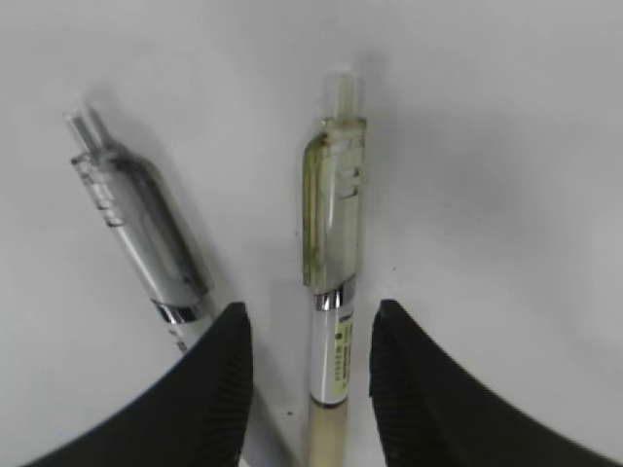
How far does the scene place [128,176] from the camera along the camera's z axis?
0.405ft

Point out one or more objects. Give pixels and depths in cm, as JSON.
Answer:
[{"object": "cream pen", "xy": [331, 293], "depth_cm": 13.2}]

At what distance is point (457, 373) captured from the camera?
0.084m

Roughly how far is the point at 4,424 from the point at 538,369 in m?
0.173

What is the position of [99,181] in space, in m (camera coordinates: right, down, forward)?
(-0.054, -0.008, 0.121)

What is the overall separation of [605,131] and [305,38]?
0.265 ft

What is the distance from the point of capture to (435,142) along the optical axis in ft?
0.411

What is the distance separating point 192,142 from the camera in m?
0.126

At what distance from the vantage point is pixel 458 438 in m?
0.065

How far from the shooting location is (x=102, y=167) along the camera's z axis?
0.121m

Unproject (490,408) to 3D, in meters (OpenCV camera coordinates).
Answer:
(0.027, 0.029, 0.073)

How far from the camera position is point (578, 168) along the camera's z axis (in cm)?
12.7

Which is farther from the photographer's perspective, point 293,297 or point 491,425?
point 293,297

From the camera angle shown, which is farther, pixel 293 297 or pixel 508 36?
pixel 293 297

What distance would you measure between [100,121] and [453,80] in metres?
0.091

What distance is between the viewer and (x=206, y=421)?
7.6cm

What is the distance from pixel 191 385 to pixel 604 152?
0.116m

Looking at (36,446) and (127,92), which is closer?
(127,92)
